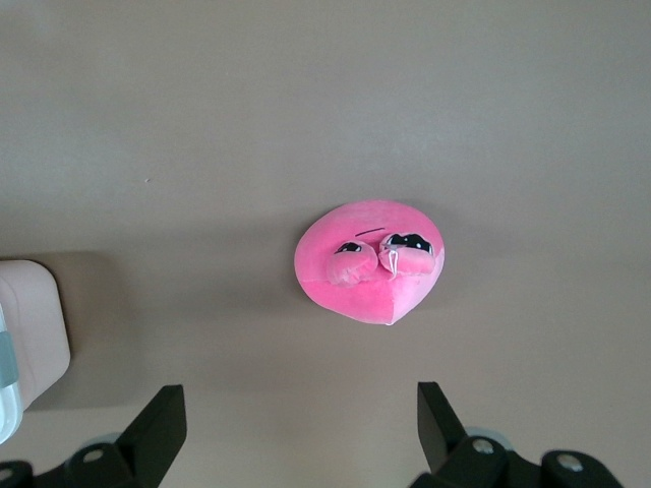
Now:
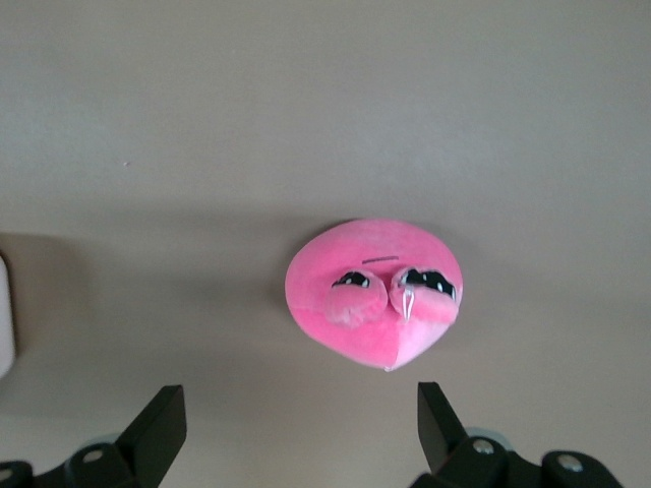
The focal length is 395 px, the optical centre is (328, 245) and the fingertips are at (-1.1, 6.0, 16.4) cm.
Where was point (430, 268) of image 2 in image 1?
[411, 232]
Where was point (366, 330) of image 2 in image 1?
[365, 289]
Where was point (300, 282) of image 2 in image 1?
[306, 259]
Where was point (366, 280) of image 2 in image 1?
[359, 247]
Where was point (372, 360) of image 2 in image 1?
[374, 317]
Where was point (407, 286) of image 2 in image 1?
[391, 247]
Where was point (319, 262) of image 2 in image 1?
[320, 241]
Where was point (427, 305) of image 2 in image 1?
[409, 260]
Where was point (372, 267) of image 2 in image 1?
[363, 238]
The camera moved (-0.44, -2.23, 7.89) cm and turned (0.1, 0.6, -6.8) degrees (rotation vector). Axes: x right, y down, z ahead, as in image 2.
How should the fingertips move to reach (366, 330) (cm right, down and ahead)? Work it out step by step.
In image 1: (365, 289)
Lens distortion: small
With the camera's turn undone = (365, 289) rotated by (-0.1, -0.6, 6.8) degrees = (355, 293)
Parallax in y = 293 − 330 = -37 px
Pixels from centre = 293 − 245 = 48 px
Depth = (focal length × move down − pixels from centre × move ahead) ÷ parallax = (395 × (-2.23) − 48 × 7.89) ÷ (-37) = (-880.85 − 378.72) ÷ (-37) = -1259.57 ÷ (-37) = 34.0 cm
Right of the camera = (x − centre x) × depth ÷ focal length = (366 − 328) × 34.0 ÷ 395 = 3.3 cm
Down from the camera = (y − centre y) × depth ÷ focal length = (330 − 245) × 34.0 ÷ 395 = 7.3 cm
From the fingertips = (right, down, depth) − fingertips = (3.3, 7.3, 34.0) − (-1.1, 6.0, 16.4) = (4.4, 1.3, 17.6) cm
Is that point where the fingertips would close? no
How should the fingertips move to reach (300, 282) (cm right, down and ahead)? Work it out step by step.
In image 1: (306, 259)
Lens distortion: small
With the camera's turn undone = (306, 259) rotated by (-0.1, -0.6, 6.8) degrees = (300, 257)
Parallax in y = 257 − 282 = -25 px
Pixels from centre = 257 − 245 = 12 px
Depth = (focal length × move down − pixels from centre × move ahead) ÷ parallax = (395 × (-2.23) − 12 × 7.89) ÷ (-25) = (-880.85 − 94.68) ÷ (-25) = -975.53 ÷ (-25) = 39.0 cm
Right of the camera = (x − centre x) × depth ÷ focal length = (300 − 328) × 39.0 ÷ 395 = -2.8 cm
Down from the camera = (y − centre y) × depth ÷ focal length = (282 − 245) × 39.0 ÷ 395 = 3.7 cm
From the fingertips = (right, down, depth) − fingertips = (-2.8, 3.7, 39.0) − (-1.1, 6.0, 16.4) = (-1.7, -2.3, 22.6) cm
Is that point where the fingertips would close? no
